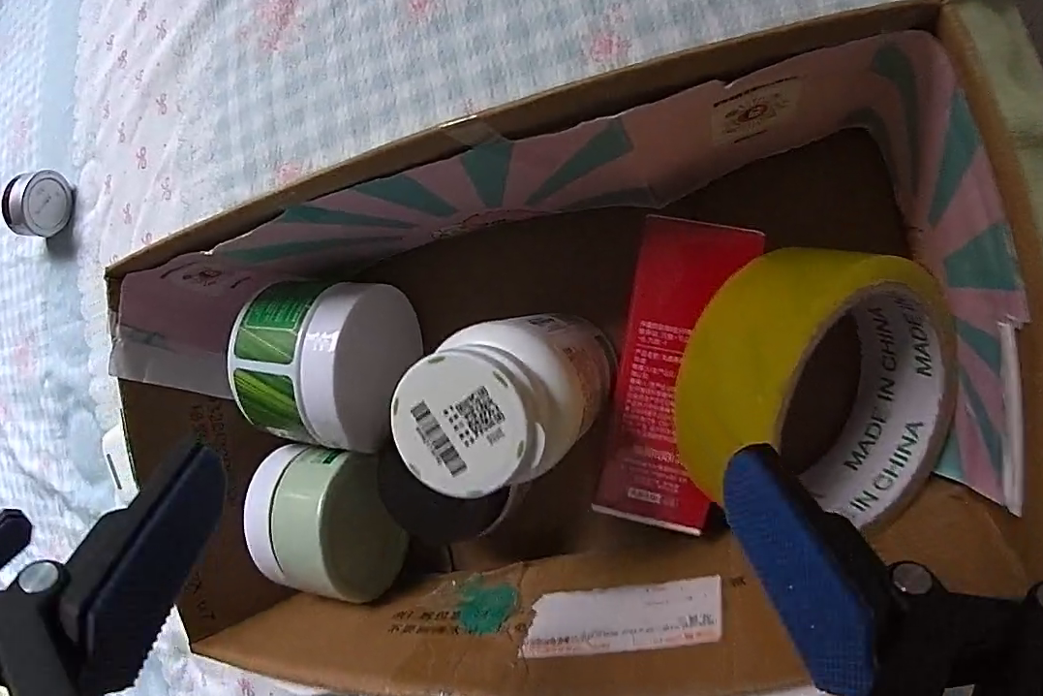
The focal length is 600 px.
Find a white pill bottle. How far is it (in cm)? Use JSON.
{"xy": [487, 412], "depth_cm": 14.5}
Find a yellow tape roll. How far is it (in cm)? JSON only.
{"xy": [756, 333], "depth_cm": 14.8}
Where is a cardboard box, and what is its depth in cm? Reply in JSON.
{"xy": [444, 639], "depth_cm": 18.6}
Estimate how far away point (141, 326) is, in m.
0.230
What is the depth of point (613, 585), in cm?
18.8
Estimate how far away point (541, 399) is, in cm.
14.8
